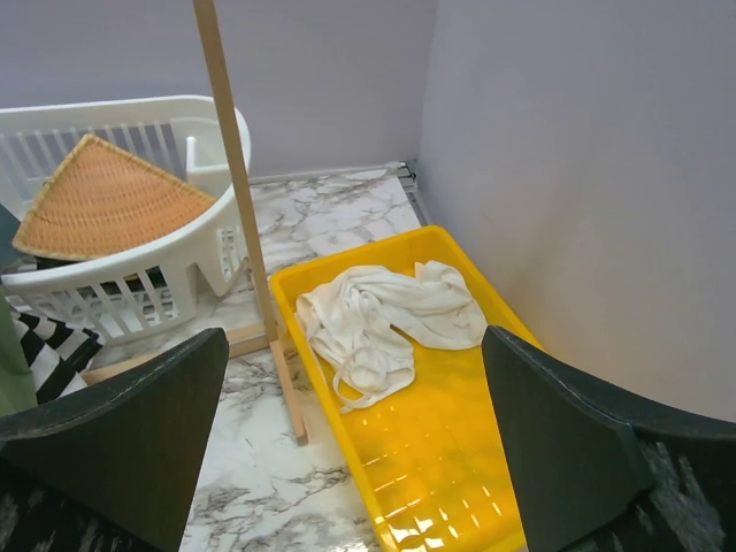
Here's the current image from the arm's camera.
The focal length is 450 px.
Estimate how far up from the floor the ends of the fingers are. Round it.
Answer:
I'd estimate 0.35 m.
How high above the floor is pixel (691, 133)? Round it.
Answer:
It's 0.32 m up.
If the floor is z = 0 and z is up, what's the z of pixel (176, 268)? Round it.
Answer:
Its height is 0.11 m.
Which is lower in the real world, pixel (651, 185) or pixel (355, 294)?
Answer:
Pixel (355, 294) is lower.
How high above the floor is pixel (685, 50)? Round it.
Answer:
Its height is 0.36 m.
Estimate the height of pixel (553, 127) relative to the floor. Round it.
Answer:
Its height is 0.25 m.
